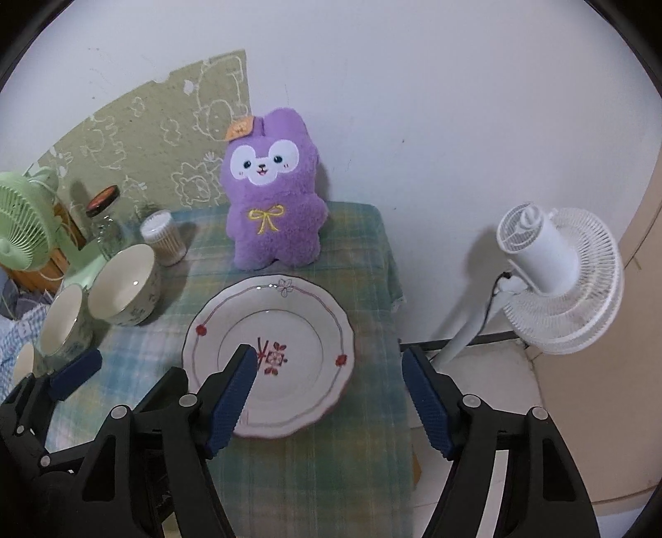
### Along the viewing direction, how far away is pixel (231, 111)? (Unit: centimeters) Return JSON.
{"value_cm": 29.9}

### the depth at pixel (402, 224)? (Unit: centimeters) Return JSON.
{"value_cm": 48.1}

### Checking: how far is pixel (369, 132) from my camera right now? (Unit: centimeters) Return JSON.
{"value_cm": 33.7}

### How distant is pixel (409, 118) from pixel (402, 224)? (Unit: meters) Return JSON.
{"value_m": 0.216}

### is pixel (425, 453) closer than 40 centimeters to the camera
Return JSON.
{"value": false}

